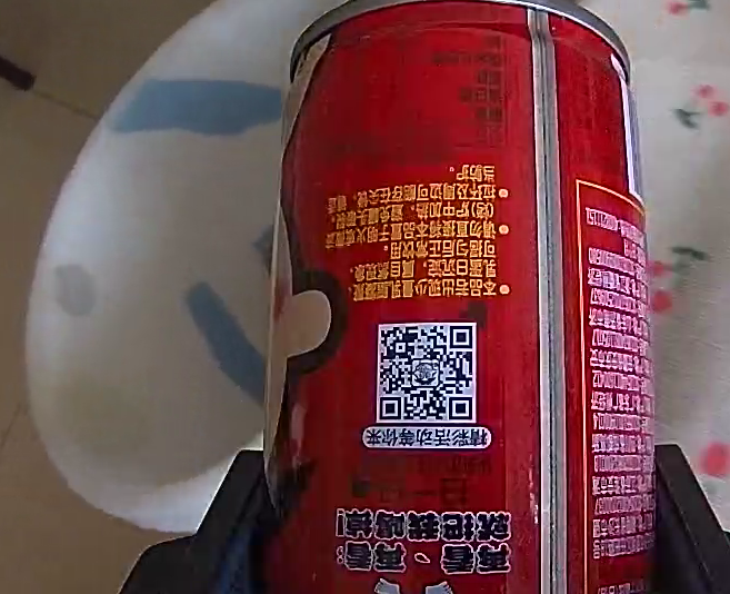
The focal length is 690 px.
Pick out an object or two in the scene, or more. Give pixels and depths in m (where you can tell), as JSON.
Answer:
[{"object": "red cartoon can", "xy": [460, 353], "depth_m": 0.089}, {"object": "bin", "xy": [149, 275]}]

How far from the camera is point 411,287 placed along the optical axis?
9.2 centimetres

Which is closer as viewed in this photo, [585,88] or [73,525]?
[585,88]

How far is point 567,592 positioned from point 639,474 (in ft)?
0.061

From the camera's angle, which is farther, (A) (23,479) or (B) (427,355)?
(A) (23,479)

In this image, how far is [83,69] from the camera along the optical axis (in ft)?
2.933

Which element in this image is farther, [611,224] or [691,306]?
[691,306]

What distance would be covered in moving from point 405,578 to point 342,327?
3.0 cm

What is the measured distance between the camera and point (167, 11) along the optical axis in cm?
84.4

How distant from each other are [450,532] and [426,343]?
0.022 m

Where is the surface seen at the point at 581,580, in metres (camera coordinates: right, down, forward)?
(0.024, 0.033, 0.087)

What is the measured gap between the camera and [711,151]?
7.00 inches

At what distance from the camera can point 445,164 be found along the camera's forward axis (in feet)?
0.305

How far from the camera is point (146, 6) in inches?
34.33

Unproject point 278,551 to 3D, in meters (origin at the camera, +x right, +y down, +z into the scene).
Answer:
(-0.011, 0.032, 0.098)

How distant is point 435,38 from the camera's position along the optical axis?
0.096 m

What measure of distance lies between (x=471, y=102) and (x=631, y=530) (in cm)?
5.6

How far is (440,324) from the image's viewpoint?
3.55 inches
